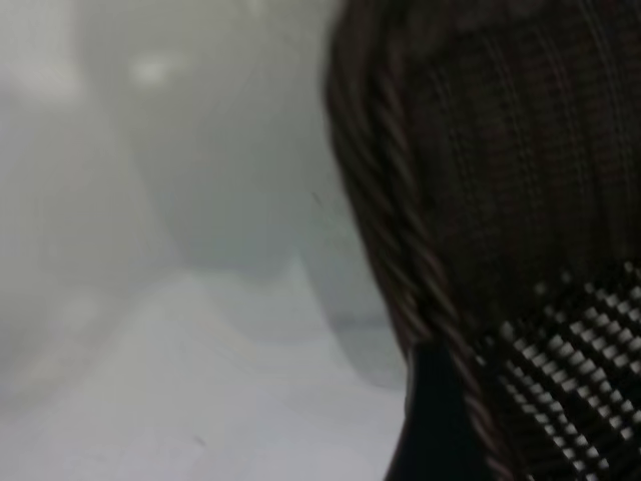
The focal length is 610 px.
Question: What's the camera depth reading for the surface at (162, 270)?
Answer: The range from the camera to the surface at (162, 270) is 9.3 inches.

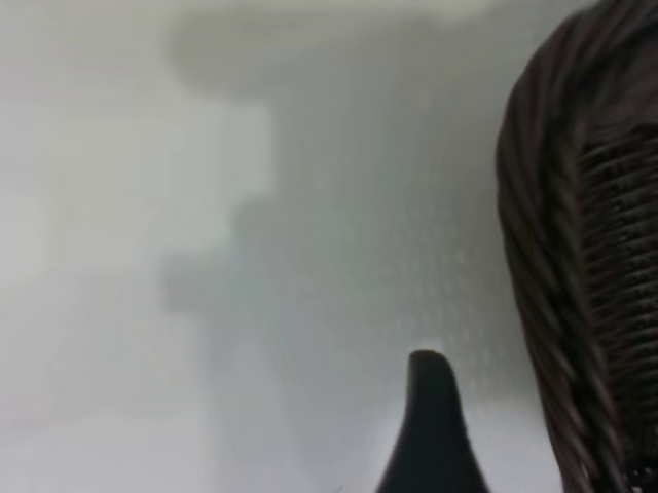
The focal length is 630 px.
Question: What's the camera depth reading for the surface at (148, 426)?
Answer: The range from the camera to the surface at (148, 426) is 10.0 inches.

